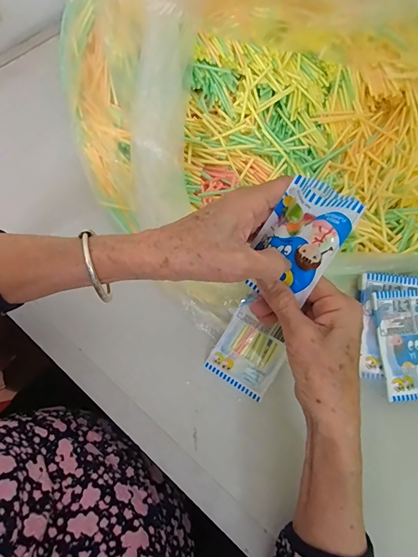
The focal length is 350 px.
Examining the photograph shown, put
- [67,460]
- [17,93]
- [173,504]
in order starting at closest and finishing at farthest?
[67,460] → [173,504] → [17,93]

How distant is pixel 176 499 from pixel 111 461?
0.089 meters

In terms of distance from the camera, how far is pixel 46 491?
0.886ft

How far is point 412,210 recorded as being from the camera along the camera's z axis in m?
0.384

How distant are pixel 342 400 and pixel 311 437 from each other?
0.138 ft

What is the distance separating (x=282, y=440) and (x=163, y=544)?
13.9 centimetres

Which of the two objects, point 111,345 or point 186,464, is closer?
point 186,464

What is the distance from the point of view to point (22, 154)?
0.486 meters

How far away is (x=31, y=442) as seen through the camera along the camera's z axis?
30.6 cm

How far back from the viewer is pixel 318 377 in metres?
0.240

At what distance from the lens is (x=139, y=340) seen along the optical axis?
0.368 m

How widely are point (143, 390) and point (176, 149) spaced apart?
25.0 cm

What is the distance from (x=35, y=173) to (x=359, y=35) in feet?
1.498

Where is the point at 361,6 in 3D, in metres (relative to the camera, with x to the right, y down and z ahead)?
(0.190, -0.339, 0.434)

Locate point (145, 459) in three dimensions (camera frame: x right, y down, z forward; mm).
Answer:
(-70, 198, 382)

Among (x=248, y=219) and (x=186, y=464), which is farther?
(x=186, y=464)

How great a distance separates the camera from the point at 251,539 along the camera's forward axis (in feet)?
0.974

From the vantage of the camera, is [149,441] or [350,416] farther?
[149,441]

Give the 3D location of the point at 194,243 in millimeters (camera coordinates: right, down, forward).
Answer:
(-9, -23, 234)

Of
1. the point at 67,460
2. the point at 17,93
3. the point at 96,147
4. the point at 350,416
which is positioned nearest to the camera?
the point at 350,416

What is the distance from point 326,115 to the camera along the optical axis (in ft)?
1.495

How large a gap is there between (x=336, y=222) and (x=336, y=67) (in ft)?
1.024

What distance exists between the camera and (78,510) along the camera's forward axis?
0.283 metres
